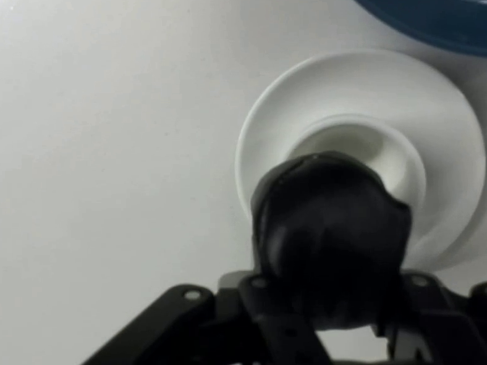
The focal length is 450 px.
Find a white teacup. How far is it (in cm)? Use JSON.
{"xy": [355, 134], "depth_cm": 22.5}
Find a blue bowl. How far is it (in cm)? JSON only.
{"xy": [486, 18], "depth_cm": 19.6}
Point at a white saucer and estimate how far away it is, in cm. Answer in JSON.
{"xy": [376, 83], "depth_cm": 21.4}
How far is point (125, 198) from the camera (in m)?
0.286
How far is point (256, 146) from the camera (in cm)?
23.7
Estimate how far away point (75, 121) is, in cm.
27.7
